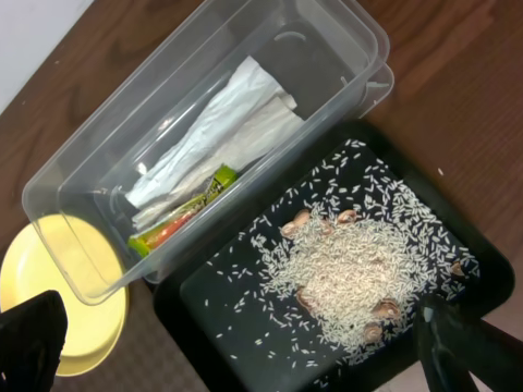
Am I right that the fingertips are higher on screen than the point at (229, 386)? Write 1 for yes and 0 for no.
1.
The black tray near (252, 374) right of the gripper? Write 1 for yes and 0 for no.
1
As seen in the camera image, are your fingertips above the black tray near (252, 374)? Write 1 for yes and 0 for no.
1.
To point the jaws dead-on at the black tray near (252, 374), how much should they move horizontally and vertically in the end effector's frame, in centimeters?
It's 1.6 cm right and 24.2 cm down in the gripper's frame.
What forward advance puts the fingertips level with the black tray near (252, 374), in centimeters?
Estimated 17.7 cm.
